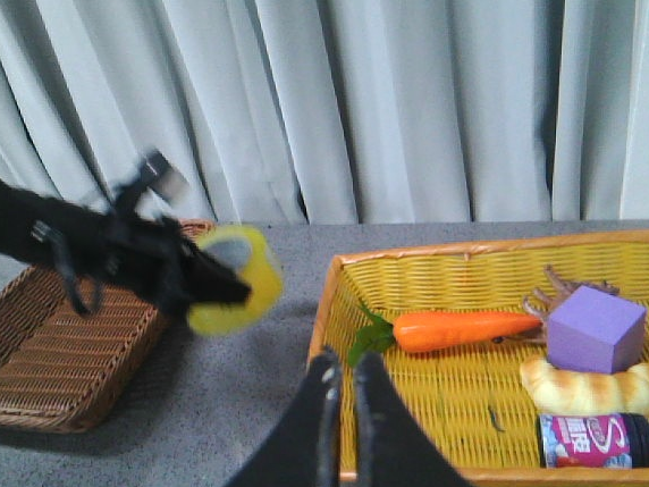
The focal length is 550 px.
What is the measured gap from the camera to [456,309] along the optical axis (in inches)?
24.31

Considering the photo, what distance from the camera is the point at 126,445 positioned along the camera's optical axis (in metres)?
0.55

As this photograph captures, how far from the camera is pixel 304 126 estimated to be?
74.3 centimetres

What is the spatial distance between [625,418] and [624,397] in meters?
0.03

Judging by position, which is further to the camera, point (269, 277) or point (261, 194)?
point (261, 194)

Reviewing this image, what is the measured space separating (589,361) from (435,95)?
0.36 metres

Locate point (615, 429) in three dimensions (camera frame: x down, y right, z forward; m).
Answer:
(0.136, 0.212, 0.403)

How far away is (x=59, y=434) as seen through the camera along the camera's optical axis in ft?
1.90

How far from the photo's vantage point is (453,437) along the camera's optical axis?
482 millimetres

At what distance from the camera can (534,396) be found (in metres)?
0.48

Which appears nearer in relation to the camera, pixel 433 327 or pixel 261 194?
pixel 433 327

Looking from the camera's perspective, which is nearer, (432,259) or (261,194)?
(432,259)

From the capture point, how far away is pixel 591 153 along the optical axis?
2.260ft

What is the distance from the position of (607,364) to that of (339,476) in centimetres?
44.4

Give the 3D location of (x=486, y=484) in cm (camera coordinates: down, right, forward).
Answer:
(16.5, 11.1, 38.2)

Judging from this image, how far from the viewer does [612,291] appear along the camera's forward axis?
55.5 centimetres

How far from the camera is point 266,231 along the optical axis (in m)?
0.85

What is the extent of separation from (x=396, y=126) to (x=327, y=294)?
10.30 inches

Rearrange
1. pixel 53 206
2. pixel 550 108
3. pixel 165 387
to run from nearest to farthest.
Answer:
pixel 53 206
pixel 165 387
pixel 550 108

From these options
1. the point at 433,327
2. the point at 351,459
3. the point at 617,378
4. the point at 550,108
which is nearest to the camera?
the point at 351,459

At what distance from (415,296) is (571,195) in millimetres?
260

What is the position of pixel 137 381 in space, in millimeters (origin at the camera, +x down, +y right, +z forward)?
(153, -206, 623)

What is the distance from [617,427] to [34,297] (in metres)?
0.68
